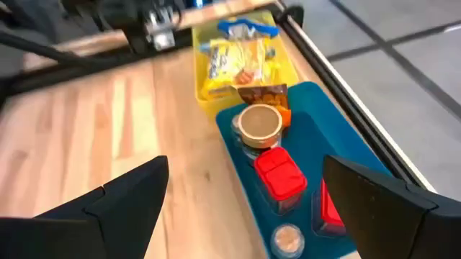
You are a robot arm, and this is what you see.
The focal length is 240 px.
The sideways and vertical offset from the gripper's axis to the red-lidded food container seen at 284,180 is 5.8 centimetres right and 10.7 centimetres down.
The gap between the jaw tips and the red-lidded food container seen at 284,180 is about 19.8 centimetres.
